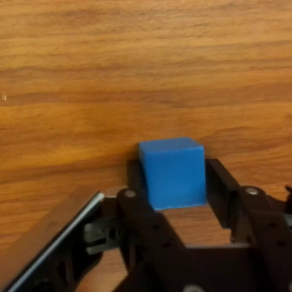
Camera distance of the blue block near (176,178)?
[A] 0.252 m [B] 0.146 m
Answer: [B]
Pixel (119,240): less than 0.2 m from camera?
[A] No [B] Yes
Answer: [B]
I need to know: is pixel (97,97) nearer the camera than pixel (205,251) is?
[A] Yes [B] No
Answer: [B]
